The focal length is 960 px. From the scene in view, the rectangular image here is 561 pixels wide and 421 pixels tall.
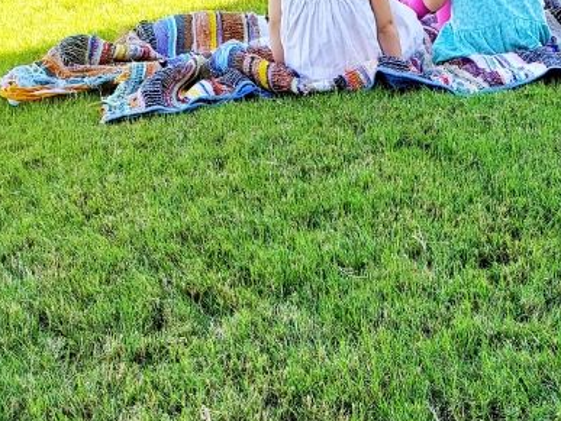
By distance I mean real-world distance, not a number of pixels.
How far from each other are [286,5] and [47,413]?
2467 millimetres

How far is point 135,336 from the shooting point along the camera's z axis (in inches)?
104

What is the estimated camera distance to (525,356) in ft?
7.79

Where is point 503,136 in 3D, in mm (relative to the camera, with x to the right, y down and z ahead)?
(834, -274, 3527)

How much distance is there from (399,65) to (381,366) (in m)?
2.09

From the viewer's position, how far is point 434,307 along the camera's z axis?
8.54ft

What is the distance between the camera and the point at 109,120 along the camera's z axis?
409cm

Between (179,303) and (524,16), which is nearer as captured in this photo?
(179,303)

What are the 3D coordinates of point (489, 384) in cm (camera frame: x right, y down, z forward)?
(50, 42, 231)

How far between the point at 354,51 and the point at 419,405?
91.4 inches

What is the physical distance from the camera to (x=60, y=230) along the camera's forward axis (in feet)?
10.6

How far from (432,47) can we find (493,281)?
2.22 m

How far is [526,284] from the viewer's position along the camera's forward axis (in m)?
2.66

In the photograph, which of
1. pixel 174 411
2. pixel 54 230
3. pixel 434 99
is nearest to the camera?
pixel 174 411

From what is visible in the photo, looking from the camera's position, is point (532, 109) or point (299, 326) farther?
point (532, 109)

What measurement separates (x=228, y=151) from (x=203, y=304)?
3.35ft

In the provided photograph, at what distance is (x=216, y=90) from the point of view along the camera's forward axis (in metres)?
4.30

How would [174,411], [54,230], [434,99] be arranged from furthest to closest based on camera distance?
[434,99] → [54,230] → [174,411]

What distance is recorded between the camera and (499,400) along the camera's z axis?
2268mm

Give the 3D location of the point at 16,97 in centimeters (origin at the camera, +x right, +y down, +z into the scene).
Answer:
(-118, -51, 439)

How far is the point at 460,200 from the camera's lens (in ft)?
10.2

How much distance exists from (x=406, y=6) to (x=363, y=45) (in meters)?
0.55

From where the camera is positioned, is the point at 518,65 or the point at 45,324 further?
the point at 518,65
